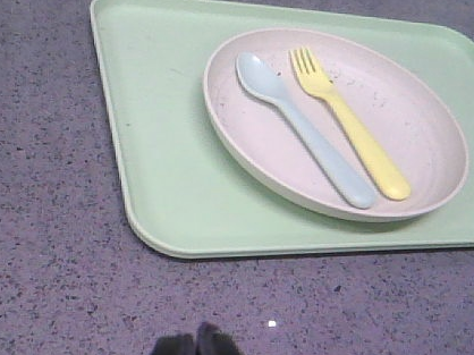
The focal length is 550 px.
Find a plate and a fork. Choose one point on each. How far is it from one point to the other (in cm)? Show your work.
Plate: at (400, 109), depth ≈ 44.8 cm
Fork: at (312, 77), depth ≈ 45.2 cm
Offset across the image ≈ 7.5 cm
Depth offset = 45.2 - 44.8 = 0.4 cm
Total distance = √(offset across the image² + depth offset²) = √(7.5² + 0.4²) = 7.5 cm
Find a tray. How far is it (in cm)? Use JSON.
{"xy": [194, 205], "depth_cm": 34.9}
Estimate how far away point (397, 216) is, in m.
0.35
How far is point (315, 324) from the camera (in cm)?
31.7
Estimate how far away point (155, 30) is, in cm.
45.7
